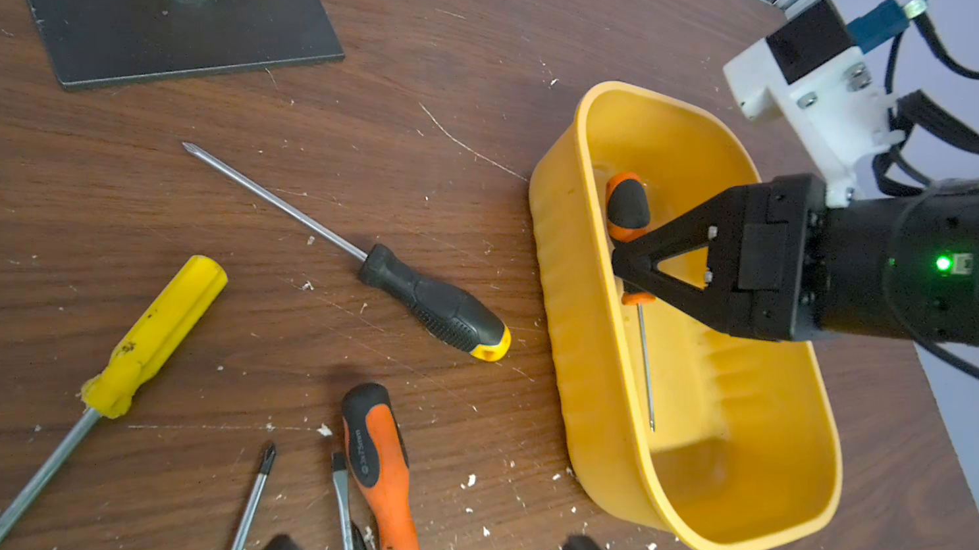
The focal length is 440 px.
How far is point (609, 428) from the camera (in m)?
0.217
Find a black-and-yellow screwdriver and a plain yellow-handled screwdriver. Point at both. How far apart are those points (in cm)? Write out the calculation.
Black-and-yellow screwdriver: at (458, 320), depth ≈ 22.8 cm
Plain yellow-handled screwdriver: at (199, 281), depth ≈ 18.8 cm
Difference across the image ≈ 11.4 cm
Depth difference = 22.8 - 18.8 = 4.0 cm
Total distance = √(difference across the image² + depth difference²) = √(11.4² + 4.0²) = 12.1 cm
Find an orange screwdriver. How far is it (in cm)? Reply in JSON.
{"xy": [370, 429], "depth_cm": 19.5}
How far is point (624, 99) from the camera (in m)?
0.276
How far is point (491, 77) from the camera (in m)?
0.322
